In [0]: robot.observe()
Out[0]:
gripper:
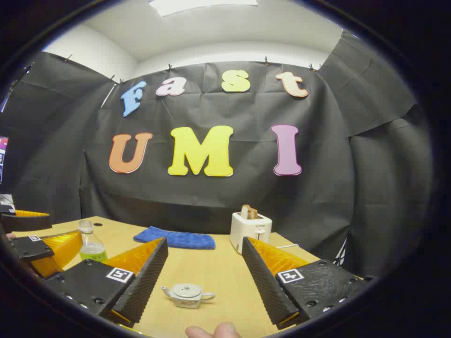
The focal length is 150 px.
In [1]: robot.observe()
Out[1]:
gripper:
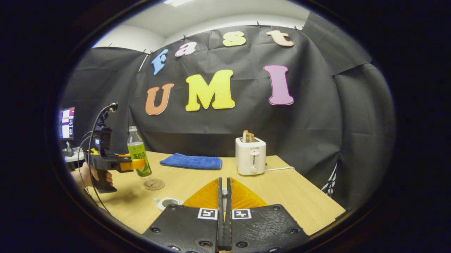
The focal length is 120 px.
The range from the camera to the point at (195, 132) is 72.8cm.
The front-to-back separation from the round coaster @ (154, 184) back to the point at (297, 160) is 28.5cm.
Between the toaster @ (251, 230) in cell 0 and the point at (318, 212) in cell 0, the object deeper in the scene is the point at (318, 212) in cell 0.
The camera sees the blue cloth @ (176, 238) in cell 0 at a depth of 57.5cm.
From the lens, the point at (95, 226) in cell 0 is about 49.3cm away.
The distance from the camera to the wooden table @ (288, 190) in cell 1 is 29.4cm.
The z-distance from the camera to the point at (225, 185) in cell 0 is 75.0cm.
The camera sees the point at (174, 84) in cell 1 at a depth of 76.4cm.
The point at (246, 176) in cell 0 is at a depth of 75.0cm.
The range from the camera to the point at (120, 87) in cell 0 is 93.0cm.
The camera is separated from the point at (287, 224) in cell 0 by 72.7cm.
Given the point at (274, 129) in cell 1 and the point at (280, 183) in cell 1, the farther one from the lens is the point at (274, 129) in cell 1.
